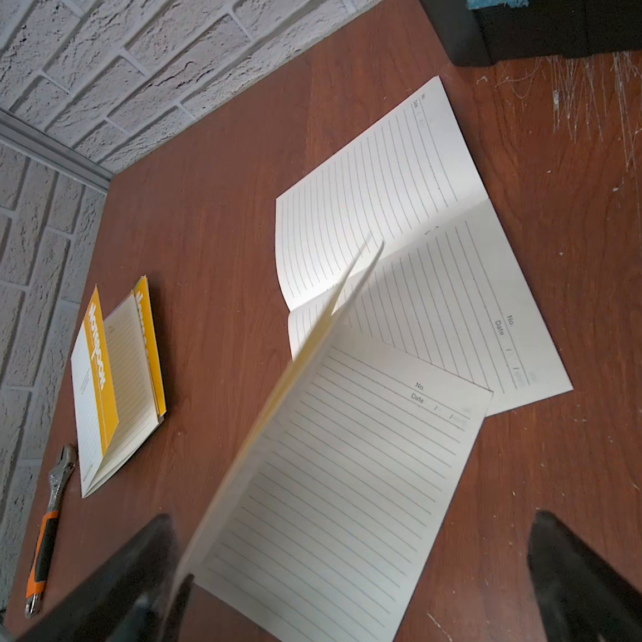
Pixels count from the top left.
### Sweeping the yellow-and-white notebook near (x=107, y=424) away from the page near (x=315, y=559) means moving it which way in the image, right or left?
Left.

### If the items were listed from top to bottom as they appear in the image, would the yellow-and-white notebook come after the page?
No.

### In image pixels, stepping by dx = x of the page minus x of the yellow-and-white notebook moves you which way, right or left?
Right.

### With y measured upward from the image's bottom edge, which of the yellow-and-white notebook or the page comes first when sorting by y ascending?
The page.

